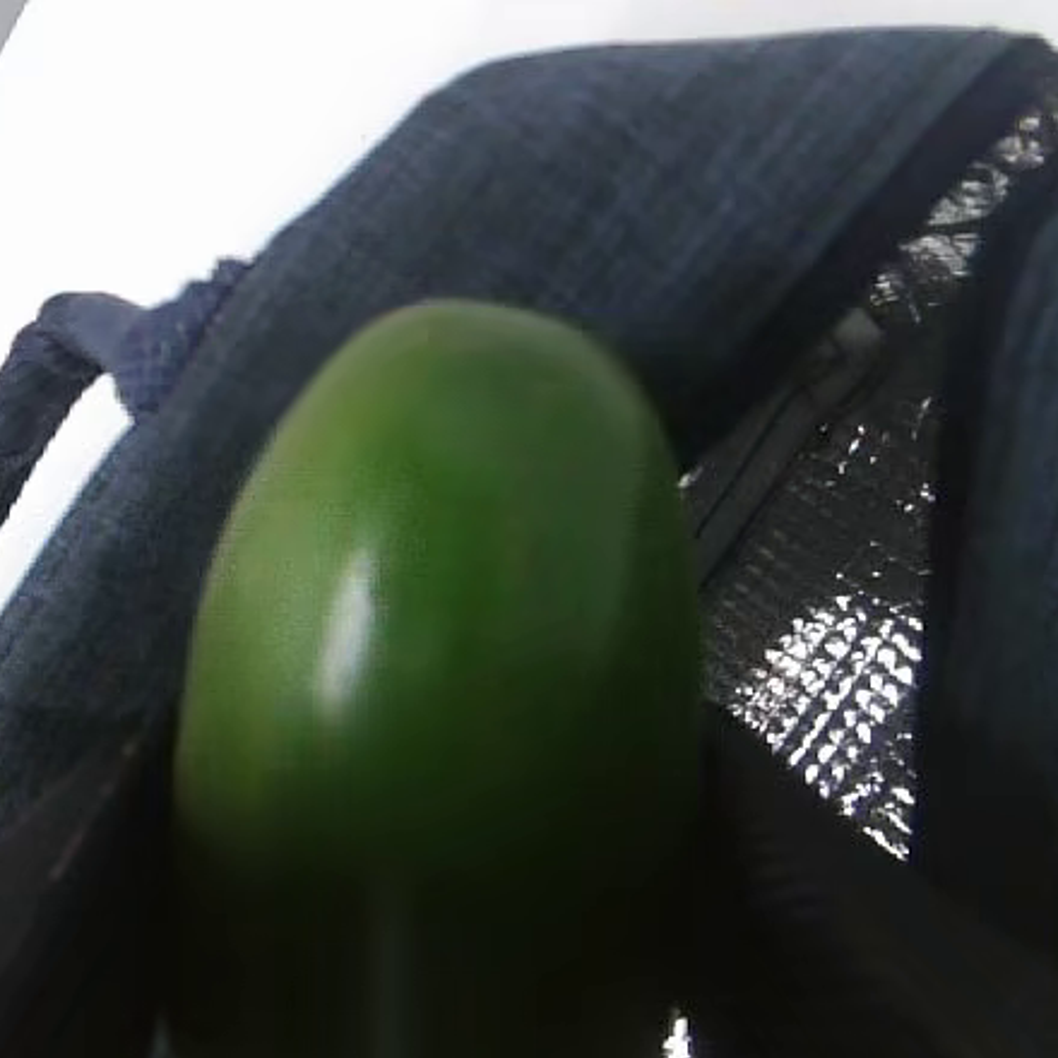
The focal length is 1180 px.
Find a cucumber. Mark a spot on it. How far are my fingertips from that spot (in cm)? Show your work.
Where the fingertips would meet: pixel (422, 781), depth ≈ 12.1 cm
Cucumber: pixel (436, 768), depth ≈ 8.5 cm
Forward = object depth - fingertip depth = 8.5 - 12.1 = -3.6 cm
Right of the fingertips ≈ 0.1 cm
Down from the fingertips ≈ -0.9 cm
Total distance = √(forward² + right² + down²) = √((-3.6)² + 0.1² + (-0.9)²) = 3.7 cm
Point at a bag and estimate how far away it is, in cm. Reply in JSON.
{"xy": [720, 205], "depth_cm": 10.4}
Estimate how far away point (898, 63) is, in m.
0.100
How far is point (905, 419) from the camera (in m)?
0.264
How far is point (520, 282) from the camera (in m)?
0.109
